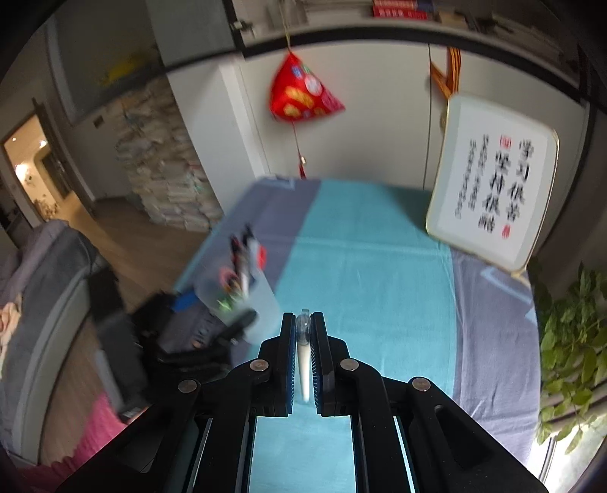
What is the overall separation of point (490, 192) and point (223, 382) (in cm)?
38.2

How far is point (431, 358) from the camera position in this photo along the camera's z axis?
22.6cm

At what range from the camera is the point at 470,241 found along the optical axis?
0.295m

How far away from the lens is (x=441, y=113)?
1.400 ft

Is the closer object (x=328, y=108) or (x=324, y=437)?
(x=324, y=437)

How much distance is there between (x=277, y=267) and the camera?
0.357 m

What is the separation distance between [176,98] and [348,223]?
28.36 inches

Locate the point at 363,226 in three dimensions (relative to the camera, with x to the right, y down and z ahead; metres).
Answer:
(0.104, -0.054, 0.383)

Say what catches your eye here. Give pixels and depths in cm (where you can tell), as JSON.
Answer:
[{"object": "white pen", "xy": [304, 360]}, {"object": "plant", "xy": [569, 341]}, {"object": "cup", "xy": [258, 300], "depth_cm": 23.7}]

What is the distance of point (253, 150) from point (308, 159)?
0.619 ft

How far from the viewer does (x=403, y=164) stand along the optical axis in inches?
23.22

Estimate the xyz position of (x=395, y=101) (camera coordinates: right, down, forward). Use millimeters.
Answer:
(237, -400, 460)

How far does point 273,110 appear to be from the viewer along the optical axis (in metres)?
0.433

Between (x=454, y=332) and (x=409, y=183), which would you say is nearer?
(x=454, y=332)

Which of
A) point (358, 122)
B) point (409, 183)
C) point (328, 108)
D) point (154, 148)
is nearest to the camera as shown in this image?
point (328, 108)

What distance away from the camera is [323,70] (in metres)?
0.454

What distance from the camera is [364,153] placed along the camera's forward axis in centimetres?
61.4

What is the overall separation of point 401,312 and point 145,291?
128.8 cm
